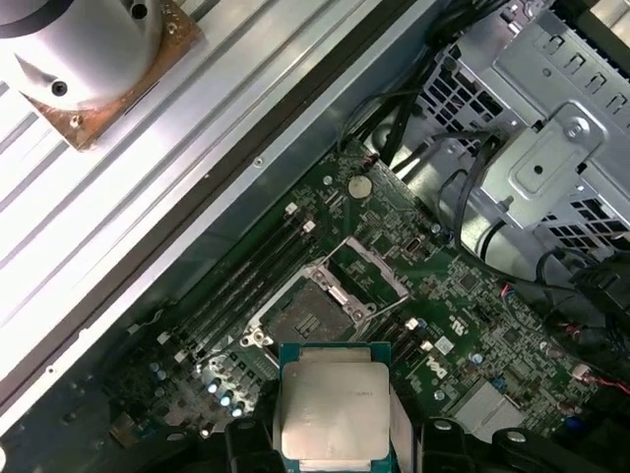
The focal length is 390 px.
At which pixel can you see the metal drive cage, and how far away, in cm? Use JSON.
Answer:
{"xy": [551, 148], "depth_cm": 25.3}

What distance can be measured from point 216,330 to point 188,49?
0.256 m

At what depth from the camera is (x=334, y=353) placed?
0.158 metres

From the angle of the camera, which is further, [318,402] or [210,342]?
[210,342]

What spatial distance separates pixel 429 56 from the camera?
0.299m

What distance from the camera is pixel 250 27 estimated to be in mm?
361

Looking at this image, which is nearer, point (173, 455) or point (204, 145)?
point (173, 455)

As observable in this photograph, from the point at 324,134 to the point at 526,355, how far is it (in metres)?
0.250

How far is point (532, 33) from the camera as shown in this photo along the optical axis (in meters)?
0.256

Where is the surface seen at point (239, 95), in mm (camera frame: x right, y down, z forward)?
(-68, -134, 359)

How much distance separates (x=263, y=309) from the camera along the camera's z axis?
328mm

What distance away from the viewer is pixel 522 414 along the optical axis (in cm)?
32.4

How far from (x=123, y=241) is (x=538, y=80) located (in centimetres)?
35.3

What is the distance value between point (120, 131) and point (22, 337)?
20.8 cm

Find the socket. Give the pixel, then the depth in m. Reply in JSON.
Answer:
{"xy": [315, 306], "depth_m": 0.327}

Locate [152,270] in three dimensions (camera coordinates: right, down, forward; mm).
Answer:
(-75, 14, 182)

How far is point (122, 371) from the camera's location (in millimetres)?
327

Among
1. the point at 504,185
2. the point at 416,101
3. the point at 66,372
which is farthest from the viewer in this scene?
the point at 416,101

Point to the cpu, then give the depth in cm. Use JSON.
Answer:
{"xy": [334, 415], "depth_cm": 15.1}

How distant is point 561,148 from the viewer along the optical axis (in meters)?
0.253
